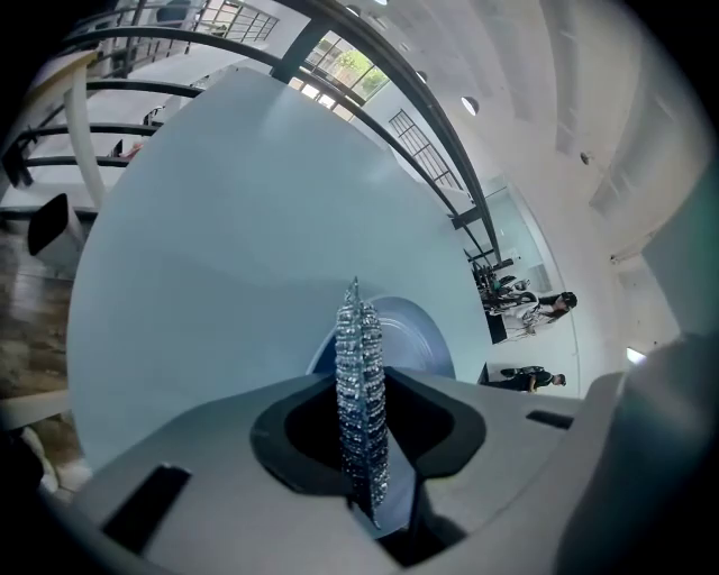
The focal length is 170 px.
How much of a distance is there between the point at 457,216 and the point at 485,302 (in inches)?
43.80

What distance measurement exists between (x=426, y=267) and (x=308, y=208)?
287 millimetres

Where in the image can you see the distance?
(539, 309)

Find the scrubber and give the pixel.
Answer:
[362,393]

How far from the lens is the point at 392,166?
0.500m

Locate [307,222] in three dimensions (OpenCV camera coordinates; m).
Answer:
(-0.059, -0.068, 0.174)

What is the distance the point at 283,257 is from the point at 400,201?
37.4 centimetres

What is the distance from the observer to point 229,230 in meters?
0.113

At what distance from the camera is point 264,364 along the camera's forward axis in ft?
0.335

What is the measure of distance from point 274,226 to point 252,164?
0.087 m

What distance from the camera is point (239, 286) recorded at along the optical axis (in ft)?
0.354

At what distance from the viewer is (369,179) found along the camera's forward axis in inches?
13.04

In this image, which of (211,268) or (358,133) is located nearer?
(211,268)

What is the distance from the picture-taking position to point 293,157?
7.56 inches

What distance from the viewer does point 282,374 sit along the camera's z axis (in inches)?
4.25

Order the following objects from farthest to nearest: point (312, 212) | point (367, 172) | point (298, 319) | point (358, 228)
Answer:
point (367, 172), point (358, 228), point (312, 212), point (298, 319)

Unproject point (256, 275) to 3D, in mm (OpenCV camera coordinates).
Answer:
(-81, -8, 120)

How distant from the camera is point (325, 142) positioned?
10.44 inches

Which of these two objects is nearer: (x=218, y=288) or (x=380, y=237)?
(x=218, y=288)
